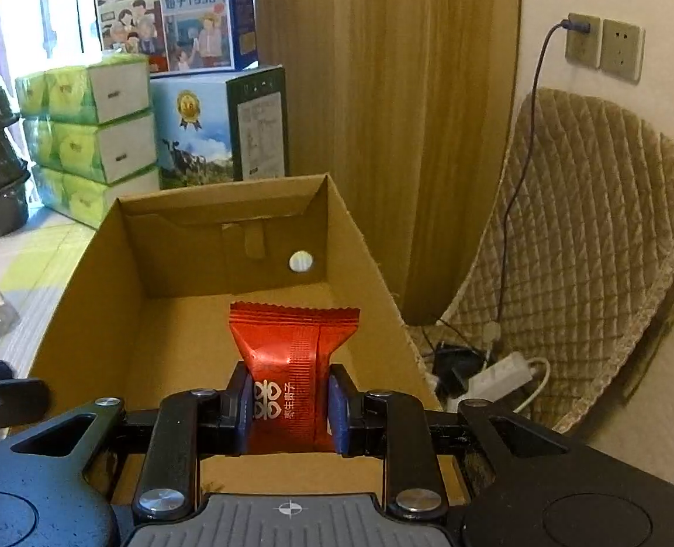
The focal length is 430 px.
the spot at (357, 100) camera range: 28.4 inches
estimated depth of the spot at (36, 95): 19.9 inches
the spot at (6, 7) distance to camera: 38.9 inches
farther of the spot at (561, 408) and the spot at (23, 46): the spot at (23, 46)
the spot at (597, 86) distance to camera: 22.4 inches
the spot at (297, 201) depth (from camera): 16.5 inches
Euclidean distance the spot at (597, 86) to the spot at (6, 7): 68.2 inches
